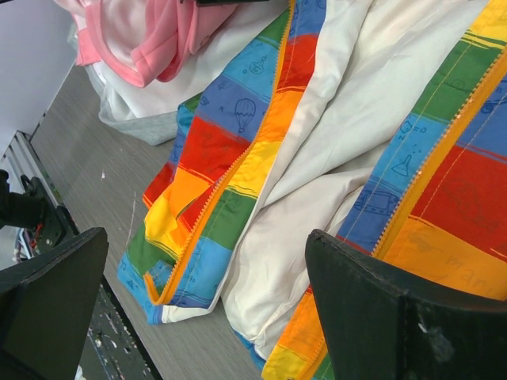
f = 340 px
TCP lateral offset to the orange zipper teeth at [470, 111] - Right 166 millimetres
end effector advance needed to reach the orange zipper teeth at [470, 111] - 93 millimetres
